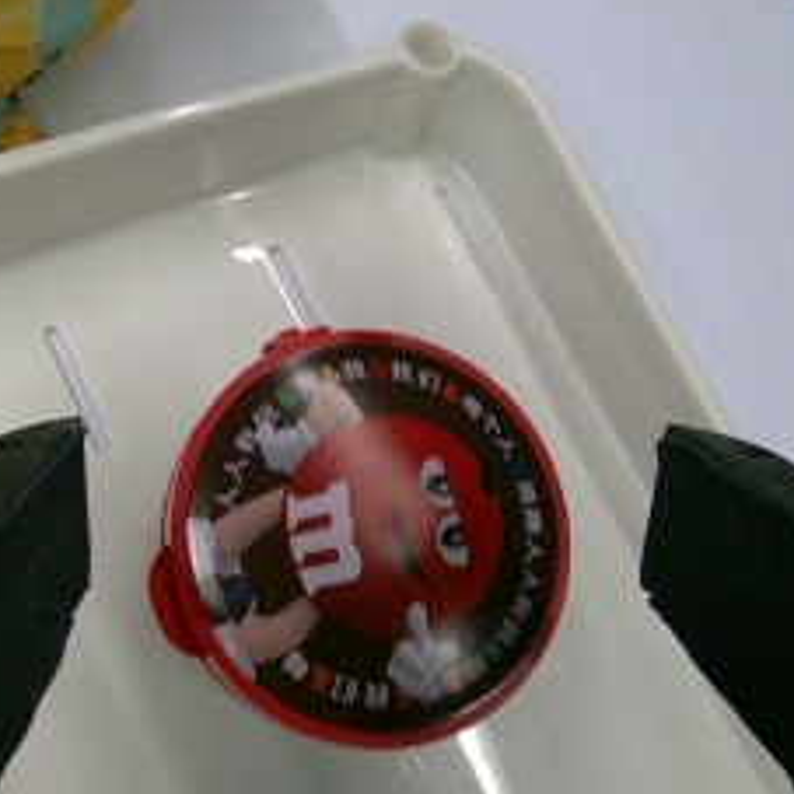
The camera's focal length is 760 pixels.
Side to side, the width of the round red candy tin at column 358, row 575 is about 64mm.
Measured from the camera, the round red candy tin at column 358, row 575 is 112mm away.
